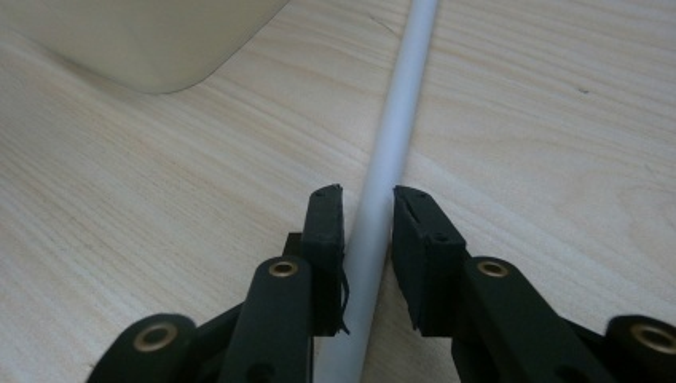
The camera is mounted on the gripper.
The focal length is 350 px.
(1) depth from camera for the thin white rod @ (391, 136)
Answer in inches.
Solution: 5.0
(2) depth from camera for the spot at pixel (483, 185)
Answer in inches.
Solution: 4.8
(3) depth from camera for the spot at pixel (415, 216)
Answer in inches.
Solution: 3.1
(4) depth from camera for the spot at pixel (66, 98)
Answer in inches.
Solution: 6.0
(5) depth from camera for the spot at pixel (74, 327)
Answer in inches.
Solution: 4.1
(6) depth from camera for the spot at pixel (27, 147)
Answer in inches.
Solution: 5.5
